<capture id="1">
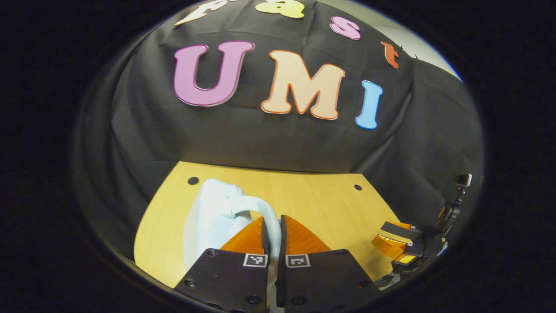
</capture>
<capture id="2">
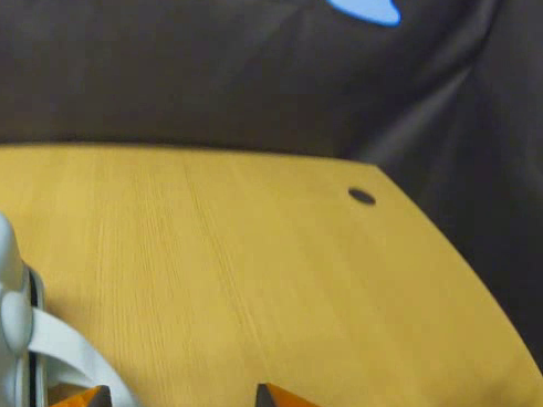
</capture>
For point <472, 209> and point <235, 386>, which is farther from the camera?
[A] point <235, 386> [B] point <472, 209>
B
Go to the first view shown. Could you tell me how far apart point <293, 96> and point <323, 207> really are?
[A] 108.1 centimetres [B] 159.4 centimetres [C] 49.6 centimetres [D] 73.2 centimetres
C
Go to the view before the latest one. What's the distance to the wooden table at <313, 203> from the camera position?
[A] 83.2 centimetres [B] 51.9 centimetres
B
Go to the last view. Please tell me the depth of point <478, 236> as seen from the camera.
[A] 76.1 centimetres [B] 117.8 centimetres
A
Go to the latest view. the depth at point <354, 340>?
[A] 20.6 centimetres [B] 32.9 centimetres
B
